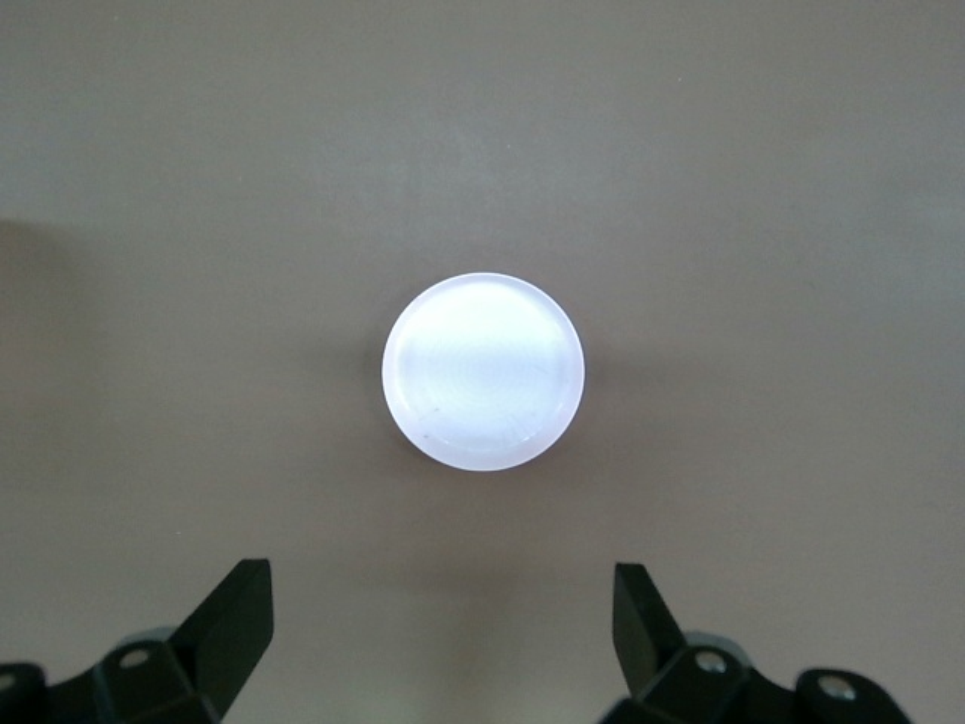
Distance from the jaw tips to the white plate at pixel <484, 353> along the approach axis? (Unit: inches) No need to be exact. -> 15 inches
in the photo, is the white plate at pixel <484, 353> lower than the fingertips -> No
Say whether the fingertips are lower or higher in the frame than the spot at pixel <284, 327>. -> Lower
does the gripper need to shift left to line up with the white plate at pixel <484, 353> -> No
